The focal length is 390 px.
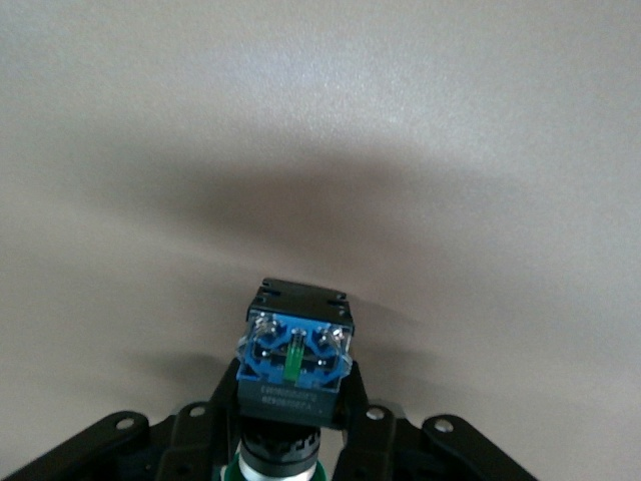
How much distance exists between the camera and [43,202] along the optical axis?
0.143 meters

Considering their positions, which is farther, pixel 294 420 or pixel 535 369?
pixel 535 369

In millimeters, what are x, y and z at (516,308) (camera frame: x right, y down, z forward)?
(74, 25, 148)

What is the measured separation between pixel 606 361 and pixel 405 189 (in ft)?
0.353

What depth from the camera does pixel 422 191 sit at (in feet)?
0.455

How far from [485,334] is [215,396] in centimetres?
10.3

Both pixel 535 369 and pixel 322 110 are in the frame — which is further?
pixel 535 369

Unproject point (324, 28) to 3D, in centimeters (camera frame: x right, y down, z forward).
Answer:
(0.0, -7.0, 12.7)

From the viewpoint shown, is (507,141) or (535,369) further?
(535,369)

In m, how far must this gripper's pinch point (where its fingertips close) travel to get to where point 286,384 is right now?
0.038

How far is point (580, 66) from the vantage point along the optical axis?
12.7cm

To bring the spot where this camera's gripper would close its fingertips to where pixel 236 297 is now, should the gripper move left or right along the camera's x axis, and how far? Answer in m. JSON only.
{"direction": "left", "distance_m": 0.023}

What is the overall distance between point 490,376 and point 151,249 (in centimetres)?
14.3

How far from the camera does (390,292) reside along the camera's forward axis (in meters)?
0.148

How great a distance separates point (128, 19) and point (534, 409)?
21.1 centimetres

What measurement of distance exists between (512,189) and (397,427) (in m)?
0.090

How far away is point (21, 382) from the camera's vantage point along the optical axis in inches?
6.39

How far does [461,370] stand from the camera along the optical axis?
0.155 meters

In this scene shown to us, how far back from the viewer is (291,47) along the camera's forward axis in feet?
0.421

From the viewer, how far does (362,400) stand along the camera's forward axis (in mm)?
125

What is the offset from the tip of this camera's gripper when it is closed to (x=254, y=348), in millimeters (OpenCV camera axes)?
(-12, -25, -36)

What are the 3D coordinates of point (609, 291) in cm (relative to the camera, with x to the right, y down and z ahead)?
(10.9, 1.9, 14.6)

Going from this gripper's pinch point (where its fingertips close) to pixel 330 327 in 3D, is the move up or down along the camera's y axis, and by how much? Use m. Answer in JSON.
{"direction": "up", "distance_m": 0.032}

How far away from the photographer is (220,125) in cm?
13.5

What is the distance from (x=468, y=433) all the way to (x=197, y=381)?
107 millimetres
